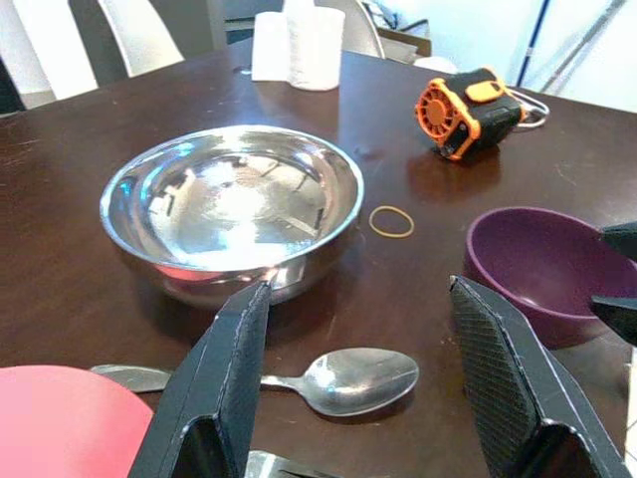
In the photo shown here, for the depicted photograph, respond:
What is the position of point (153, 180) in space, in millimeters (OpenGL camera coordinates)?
(-127, 43, -300)

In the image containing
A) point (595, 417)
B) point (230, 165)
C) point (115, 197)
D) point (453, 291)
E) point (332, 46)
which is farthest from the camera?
point (332, 46)

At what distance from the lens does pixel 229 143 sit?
0.33 meters

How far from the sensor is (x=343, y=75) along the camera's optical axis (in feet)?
2.18

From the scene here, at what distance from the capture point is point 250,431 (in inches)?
3.20

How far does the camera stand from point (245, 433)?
3.08 inches

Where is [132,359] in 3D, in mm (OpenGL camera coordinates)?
(-117, -75, -247)

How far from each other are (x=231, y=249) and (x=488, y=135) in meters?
0.30

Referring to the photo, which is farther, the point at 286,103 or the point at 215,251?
the point at 286,103

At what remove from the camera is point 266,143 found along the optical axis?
334 mm

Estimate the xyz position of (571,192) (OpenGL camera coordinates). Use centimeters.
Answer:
(26.1, 4.8, -42.3)

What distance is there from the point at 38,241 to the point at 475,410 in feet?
1.20

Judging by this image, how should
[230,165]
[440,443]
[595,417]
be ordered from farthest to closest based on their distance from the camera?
[230,165] → [440,443] → [595,417]

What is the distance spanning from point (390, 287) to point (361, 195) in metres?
0.08

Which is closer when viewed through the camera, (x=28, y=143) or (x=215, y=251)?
(x=215, y=251)

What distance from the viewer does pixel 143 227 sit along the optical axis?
27.7cm

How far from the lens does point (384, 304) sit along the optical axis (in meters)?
0.29

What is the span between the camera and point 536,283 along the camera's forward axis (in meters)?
0.29

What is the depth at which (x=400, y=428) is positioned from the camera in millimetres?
224

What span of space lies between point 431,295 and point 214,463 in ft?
0.83

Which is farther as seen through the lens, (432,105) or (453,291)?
(432,105)

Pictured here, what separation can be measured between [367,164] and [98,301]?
0.30 meters

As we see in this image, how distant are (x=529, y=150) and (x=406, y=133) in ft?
0.49
